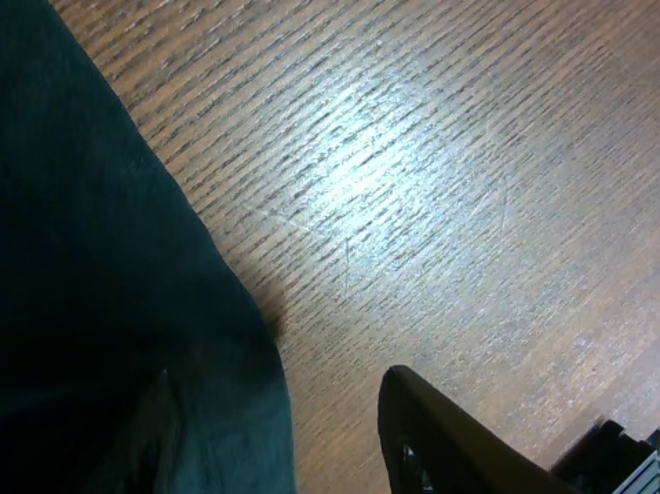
Does pointing the jaws straight at the dark fabric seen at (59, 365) require an upward or a downward shift in the gripper camera image? Reply in plain English.
Answer:
I'd say up.
Let me know the depth of the dark fabric. Report lengths in cm. Reply in plain English.
Answer:
Roughly 8.3 cm from the viewpoint.
What lateral correction lines the TCP up with the dark fabric (cm)? Reply in plain English.
Answer:
Roughly 4.0 cm to the left for the dark fabric.
